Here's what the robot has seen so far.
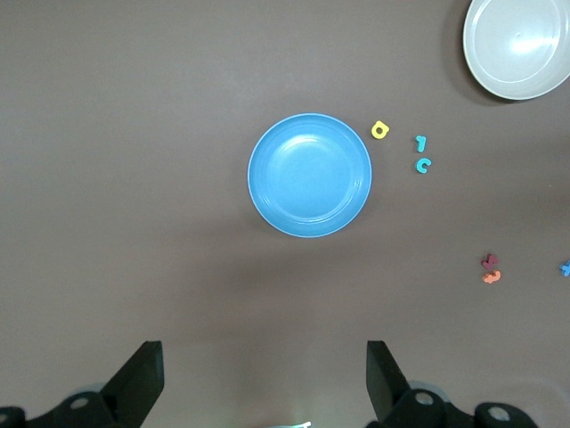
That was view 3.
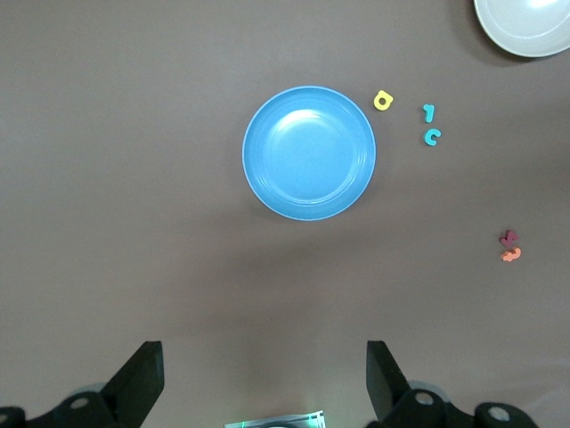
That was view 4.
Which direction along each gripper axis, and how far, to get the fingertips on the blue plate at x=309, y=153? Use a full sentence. Seen from the gripper's frame, the fingertips reach the blue plate at x=309, y=153 by moving 1.7 inches to the right, 5.1 inches up and 14.8 inches forward.
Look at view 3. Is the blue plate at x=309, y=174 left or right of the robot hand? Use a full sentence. The side of the gripper that the blue plate at x=309, y=174 is on is the right.
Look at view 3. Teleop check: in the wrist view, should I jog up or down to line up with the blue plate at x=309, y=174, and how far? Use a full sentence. In the eye-in-hand camera, the up/down gap between the gripper's aim and the blue plate at x=309, y=174 is 3.8 inches up.
